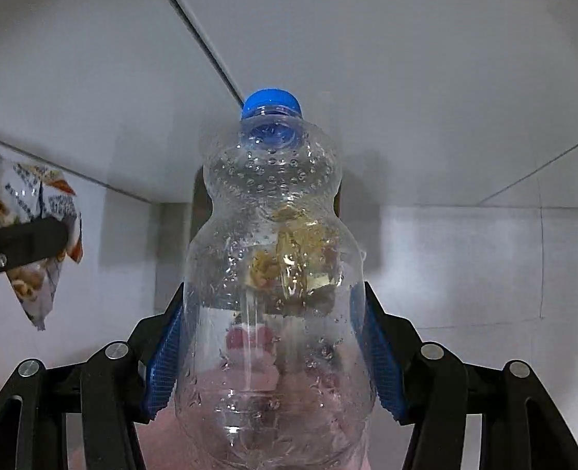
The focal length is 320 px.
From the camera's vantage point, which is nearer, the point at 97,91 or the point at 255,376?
the point at 255,376

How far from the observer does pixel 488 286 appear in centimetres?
64.8

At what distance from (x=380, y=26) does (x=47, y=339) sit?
0.61 meters

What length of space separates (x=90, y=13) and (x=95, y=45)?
34 millimetres

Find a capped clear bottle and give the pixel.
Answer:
(272,285)

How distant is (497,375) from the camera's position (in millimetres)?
69

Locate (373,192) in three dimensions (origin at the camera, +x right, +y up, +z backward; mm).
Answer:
(148, 73, -541)

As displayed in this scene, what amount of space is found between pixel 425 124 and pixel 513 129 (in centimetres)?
9.8

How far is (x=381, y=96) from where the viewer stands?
0.22m

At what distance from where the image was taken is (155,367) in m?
0.07

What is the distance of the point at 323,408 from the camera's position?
75mm

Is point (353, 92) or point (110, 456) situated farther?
point (353, 92)

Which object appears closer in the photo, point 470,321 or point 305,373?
point 305,373

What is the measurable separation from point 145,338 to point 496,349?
0.82 meters

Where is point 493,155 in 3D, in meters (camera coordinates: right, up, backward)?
(0.249, 0.090, -0.317)

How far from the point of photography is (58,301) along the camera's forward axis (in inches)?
17.26

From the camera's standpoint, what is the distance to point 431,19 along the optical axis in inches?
5.10

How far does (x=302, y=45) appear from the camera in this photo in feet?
0.55
